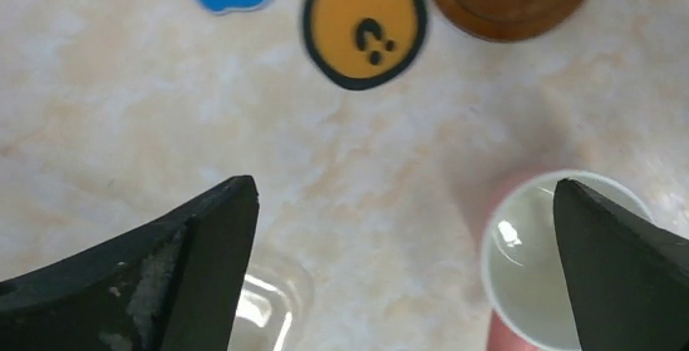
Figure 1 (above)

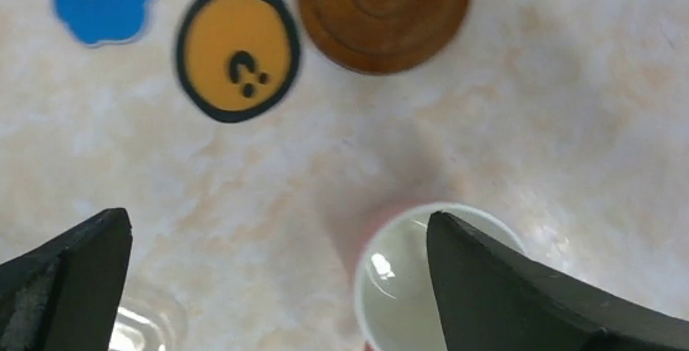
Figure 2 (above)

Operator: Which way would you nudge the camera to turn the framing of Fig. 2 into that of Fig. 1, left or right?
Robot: Left
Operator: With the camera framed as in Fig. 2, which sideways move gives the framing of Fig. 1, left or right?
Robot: Left
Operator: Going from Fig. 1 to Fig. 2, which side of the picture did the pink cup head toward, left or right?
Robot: Left
